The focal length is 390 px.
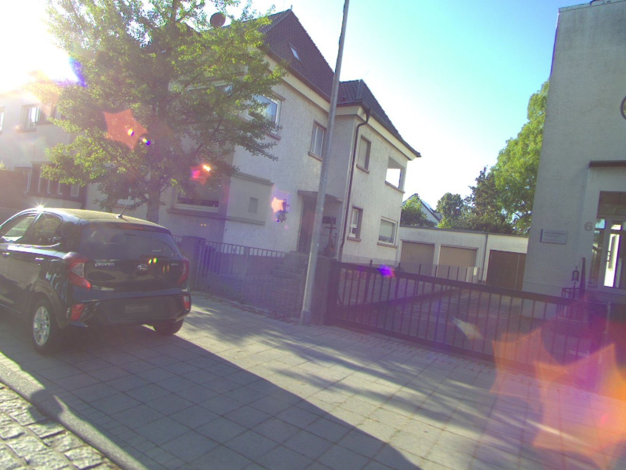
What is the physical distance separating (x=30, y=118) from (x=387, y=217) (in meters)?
19.3

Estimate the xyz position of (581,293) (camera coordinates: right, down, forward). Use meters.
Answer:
(6.85, 1.43, 9.81)

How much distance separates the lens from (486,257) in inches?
909

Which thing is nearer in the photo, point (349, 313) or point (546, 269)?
point (349, 313)

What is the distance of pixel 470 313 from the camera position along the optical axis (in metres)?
10.8

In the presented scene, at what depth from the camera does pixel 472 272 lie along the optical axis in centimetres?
2117

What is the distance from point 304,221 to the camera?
55.3 ft

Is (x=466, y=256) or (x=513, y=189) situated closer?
(x=466, y=256)

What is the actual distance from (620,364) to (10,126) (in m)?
26.6

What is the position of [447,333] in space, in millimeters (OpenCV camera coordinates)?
(2737, 1935, 7820)

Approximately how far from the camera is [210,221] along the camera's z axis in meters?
12.7

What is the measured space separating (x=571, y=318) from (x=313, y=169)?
34.6 feet

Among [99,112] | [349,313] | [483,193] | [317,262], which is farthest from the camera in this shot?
[483,193]

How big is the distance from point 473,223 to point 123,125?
2517 cm

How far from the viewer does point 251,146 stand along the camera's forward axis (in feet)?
32.5

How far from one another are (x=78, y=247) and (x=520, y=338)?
817cm

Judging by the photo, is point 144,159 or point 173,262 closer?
point 173,262

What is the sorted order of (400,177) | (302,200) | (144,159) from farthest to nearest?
(400,177) → (302,200) → (144,159)

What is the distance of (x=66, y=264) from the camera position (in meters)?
3.87

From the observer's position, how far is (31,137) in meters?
19.4

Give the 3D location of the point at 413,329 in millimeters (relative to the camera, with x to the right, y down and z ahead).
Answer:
(2019, 1822, 7712)

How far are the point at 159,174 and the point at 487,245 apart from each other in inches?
778

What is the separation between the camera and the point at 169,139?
9.67 metres
